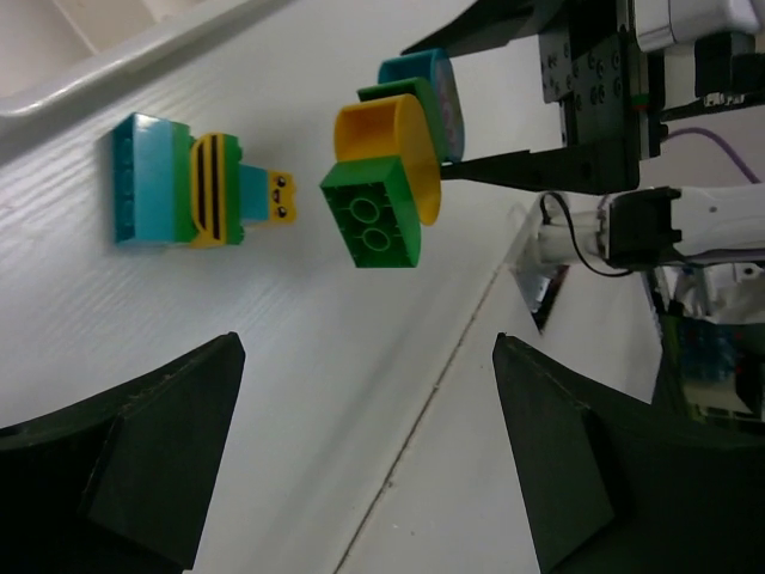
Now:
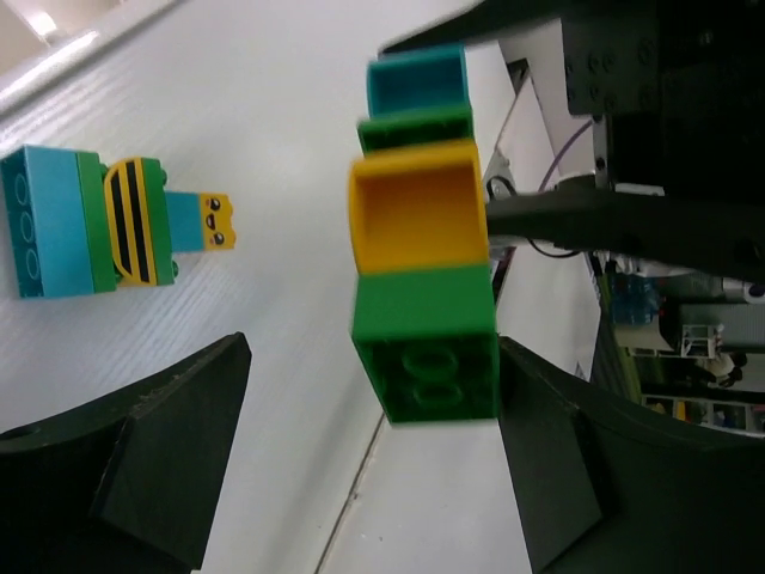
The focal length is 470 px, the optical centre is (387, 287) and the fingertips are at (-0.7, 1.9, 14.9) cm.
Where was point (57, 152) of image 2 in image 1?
[158, 122]
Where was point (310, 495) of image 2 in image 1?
[346, 473]
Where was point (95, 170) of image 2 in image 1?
[185, 140]
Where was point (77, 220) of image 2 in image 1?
[167, 180]
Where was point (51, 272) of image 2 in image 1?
[143, 221]
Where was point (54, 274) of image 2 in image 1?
[145, 223]
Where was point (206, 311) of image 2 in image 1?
[267, 277]
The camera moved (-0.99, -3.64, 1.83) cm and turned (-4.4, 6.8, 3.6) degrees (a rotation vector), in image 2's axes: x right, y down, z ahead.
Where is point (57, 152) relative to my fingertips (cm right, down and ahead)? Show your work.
Match in image 1: (158, 122)
Lens distortion: small
Corrected for the turn = (158, 122) rotated by (4.4, -6.8, -3.6) degrees = (63, 85)
Parallax in y = 85 − 152 = -67 px
Pixels from centre = 85 − 287 = -202 px
Depth = (focal length × move down − pixels from centre × move ahead) / parallax = (470 × (-3.64) − (-202) × 1.83) / (-67) = (-1710.8 − (-369.66)) / (-67) = -1341.14 / (-67) = 20.0 cm
Right of the camera ≈ -14.2 cm
Down from the camera ≈ -5.8 cm
From the fingertips = (right, down, depth) − fingertips = (-14.2, -5.8, 20.0) − (-0.7, 1.9, 14.9) = (-13.5, -7.7, 5.1) cm
Between the fingers? no
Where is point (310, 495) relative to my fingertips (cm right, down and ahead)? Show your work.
Match in image 1: (346, 473)
Lens distortion: small
Corrected for the turn = (346, 473) rotated by (4.4, -6.8, -3.6) degrees = (301, 439)
Parallax in y = 439 − 495 = -56 px
Pixels from centre = 439 − 287 = 152 px
Depth = (focal length × move down − pixels from centre × move ahead) / parallax = (470 × (-3.64) − 152 × 1.83) / (-56) = (-1710.8 − 278.16) / (-56) = -1988.96 / (-56) = 35.5 cm
Right of the camera = (x − centre x) × depth / focal length = (310 − 387) × 35.5 / 470 = -5.8 cm
Down from the camera = (y − centre y) × depth / focal length = (495 − 287) × 35.5 / 470 = 15.7 cm
From the fingertips = (right, down, depth) − fingertips = (-5.8, 15.7, 35.5) − (-0.7, 1.9, 14.9) = (-5.1, 13.8, 20.6) cm
Between the fingers? no
